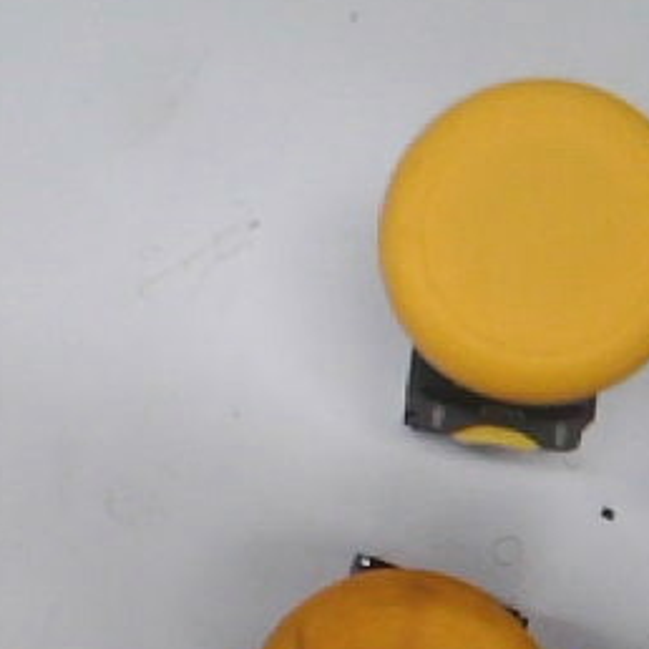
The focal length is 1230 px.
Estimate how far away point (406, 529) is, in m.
0.217
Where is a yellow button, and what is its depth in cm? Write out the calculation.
Pixel: (539, 222)
Edges: (540, 81), (540, 403)
Apparent size = 403 − 81 = 322 px
True size ≈ 3.8 cm
Distance from the camera = focal length × true size ÷ apparent size = 1230 × 3.8 ÷ 322 = 14.5 cm
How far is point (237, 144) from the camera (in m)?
0.223
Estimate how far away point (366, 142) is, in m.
0.223
